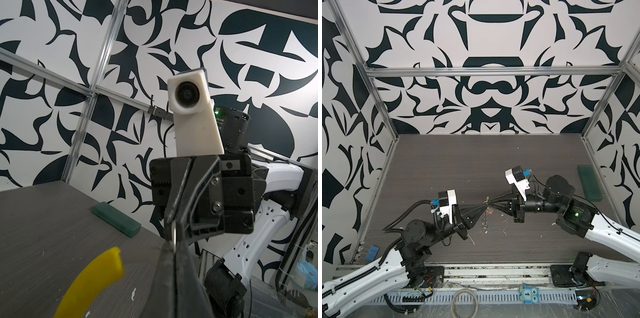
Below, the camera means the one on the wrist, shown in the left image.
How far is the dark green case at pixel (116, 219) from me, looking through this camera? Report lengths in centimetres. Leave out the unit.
69.3
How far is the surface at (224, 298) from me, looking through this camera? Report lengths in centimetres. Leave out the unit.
38.1
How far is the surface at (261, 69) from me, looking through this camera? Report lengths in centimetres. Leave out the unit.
65.7
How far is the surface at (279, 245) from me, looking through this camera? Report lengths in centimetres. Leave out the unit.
66.4
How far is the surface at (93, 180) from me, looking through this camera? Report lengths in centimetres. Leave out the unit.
90.8
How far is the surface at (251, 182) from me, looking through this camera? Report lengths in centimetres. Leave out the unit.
15.4
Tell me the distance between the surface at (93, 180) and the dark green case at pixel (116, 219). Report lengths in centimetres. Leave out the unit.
28.9
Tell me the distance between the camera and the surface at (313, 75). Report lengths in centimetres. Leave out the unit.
60.3
